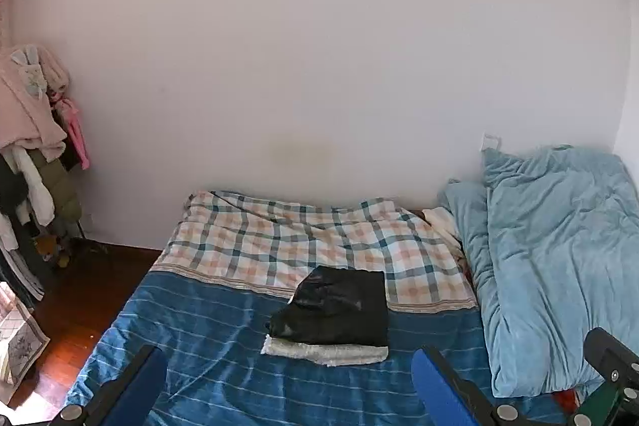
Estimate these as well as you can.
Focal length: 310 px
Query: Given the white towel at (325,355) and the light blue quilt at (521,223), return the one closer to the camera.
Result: The white towel.
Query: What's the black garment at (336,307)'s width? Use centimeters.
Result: Approximately 26.5 cm.
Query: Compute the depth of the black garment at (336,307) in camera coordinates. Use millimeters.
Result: Approximately 788 mm.
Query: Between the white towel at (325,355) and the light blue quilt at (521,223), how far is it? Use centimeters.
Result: I'd say 87.5 cm.
